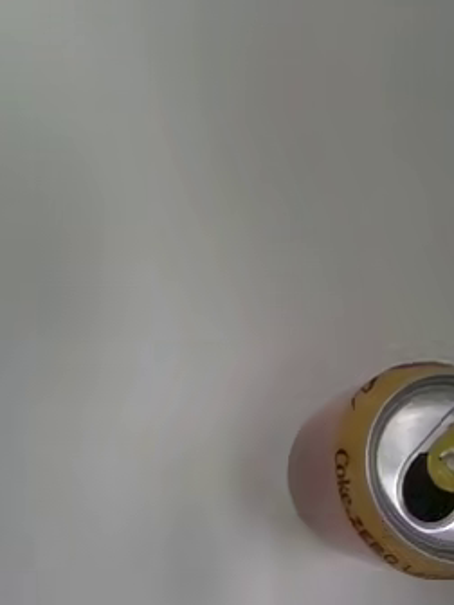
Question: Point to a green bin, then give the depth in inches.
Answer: I can't spot any green bin.

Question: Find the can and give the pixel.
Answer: (409, 496)

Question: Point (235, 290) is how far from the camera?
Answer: 14.0 inches.

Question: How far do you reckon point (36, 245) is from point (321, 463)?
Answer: Just about 7.3 inches.

